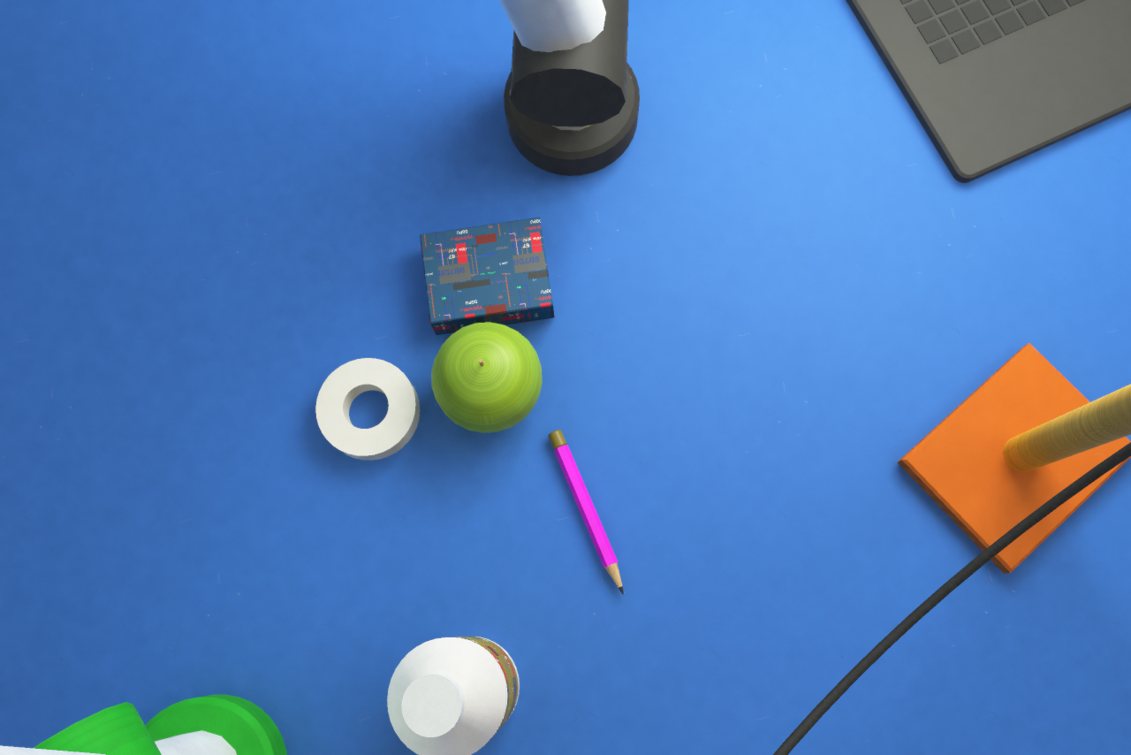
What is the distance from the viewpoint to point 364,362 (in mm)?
713

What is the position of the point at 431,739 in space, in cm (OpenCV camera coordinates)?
(-7.0, 18.9, 53.0)

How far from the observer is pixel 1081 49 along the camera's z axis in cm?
76.9

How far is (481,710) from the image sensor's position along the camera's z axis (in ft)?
1.76

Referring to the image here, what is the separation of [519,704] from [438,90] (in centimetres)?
45.8

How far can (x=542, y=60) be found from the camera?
0.64 meters

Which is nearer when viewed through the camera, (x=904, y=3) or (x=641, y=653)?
(x=641, y=653)

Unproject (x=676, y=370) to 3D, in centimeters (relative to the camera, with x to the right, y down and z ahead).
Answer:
(7.9, -0.5, 72.7)

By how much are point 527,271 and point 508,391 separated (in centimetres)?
10.0

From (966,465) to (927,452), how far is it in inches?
1.07

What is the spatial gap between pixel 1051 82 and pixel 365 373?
55.3 cm

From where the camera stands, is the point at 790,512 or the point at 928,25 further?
the point at 928,25

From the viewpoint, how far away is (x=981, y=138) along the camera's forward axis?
753 millimetres

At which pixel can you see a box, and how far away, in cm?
(486, 275), 71.5 cm

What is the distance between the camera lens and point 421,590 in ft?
2.27

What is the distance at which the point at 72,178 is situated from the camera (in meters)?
0.77

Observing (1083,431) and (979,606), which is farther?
(979,606)

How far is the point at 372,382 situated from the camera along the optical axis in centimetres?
71.0
